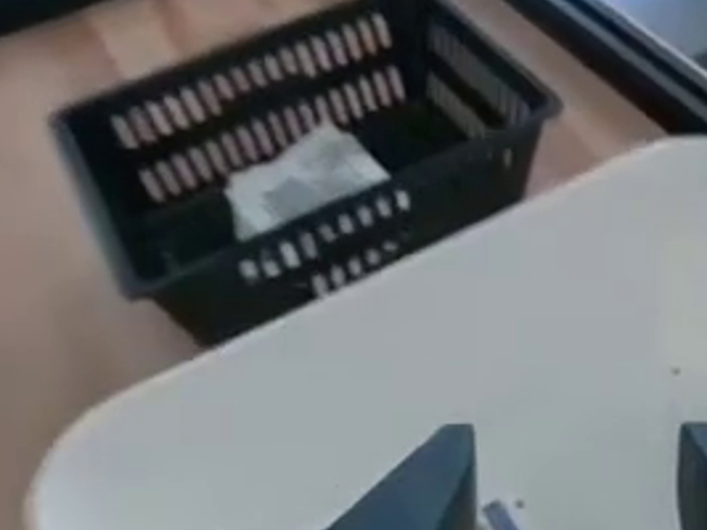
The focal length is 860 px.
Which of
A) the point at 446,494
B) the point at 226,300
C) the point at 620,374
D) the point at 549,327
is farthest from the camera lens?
the point at 226,300

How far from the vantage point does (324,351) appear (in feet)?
0.716

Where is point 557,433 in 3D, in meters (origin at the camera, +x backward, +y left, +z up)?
(-0.259, -0.063, -0.052)

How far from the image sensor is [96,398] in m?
0.315

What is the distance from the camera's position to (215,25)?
47.6cm

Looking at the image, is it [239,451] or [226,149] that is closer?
[239,451]

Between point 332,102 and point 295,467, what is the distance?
0.185 meters

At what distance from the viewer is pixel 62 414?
0.314m

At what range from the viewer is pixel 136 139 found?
0.355 metres

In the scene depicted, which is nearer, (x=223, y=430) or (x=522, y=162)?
(x=223, y=430)

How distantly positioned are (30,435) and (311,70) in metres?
0.174

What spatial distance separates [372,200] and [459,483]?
20.4 cm

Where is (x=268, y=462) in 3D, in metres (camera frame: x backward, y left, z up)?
(-0.233, 0.021, -0.052)

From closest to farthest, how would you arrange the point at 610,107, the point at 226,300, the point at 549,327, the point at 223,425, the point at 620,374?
the point at 223,425, the point at 549,327, the point at 620,374, the point at 226,300, the point at 610,107

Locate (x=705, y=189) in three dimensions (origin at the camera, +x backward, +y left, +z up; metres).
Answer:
(-0.227, -0.097, 0.021)

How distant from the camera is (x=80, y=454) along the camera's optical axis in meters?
0.199

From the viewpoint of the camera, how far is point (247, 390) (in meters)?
0.216

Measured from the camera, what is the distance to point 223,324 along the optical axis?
301 mm

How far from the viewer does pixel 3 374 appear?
333mm

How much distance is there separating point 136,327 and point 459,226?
0.124 meters

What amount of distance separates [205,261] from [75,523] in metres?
0.098
